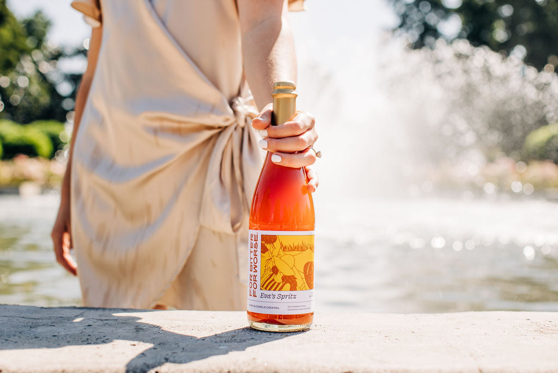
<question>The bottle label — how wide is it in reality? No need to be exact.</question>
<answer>Around 10 cm, I'd say.</answer>
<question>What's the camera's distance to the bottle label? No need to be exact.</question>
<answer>Maybe 103 cm.</answer>
